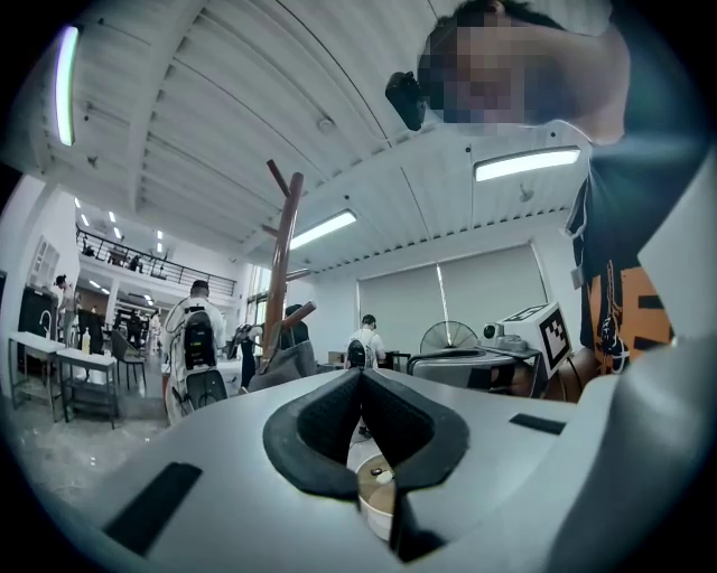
From the camera's viewpoint, the closer of pixel 468,409 and pixel 365,304 is pixel 468,409.
From the camera's viewpoint, the closer of pixel 447,369 and pixel 456,297 is pixel 447,369.
From the camera's viewpoint, the closer of pixel 492,215 and pixel 234,255 is pixel 492,215.
